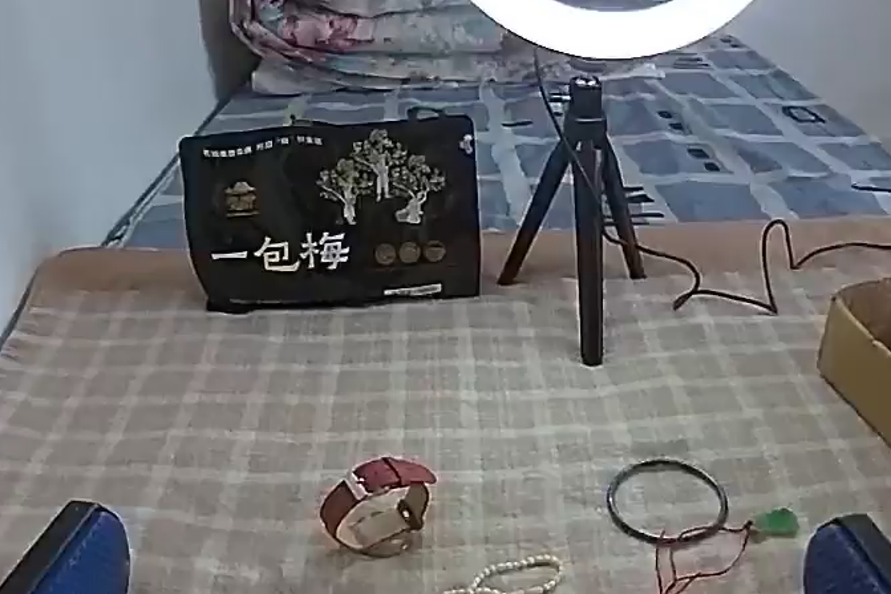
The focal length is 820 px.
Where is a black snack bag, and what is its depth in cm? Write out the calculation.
Location: (316, 214)
Edges: (186, 222), (477, 204)
Size in the image = sqrt((477 - 186)^2 + (222 - 204)^2) = 292 px
Physical size: about 23.3 cm
Distance = focal length * physical size / size in the image = 820 * 23.3 / 292 = 65.4 cm
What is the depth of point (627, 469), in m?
0.476
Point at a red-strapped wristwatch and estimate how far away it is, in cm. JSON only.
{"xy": [375, 508], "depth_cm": 43.1}
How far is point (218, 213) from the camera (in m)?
0.631
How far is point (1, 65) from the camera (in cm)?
62.2
